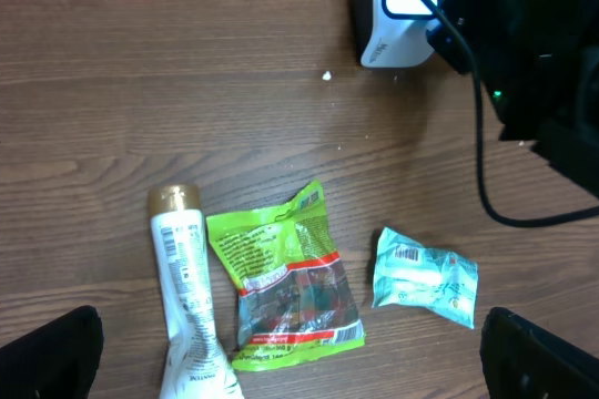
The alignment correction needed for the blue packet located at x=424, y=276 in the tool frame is 14.0 cm right and 15.9 cm down.
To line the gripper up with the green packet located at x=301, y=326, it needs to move 1.4 cm right.
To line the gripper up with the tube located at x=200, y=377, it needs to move 7.3 cm left.
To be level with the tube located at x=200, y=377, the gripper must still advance 13.6 cm.
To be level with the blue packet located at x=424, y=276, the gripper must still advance 22.5 cm.
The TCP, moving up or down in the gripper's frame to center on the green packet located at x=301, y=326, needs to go 18.4 cm down.
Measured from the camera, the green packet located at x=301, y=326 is 34.1 cm away.
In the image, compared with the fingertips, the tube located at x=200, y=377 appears lower.
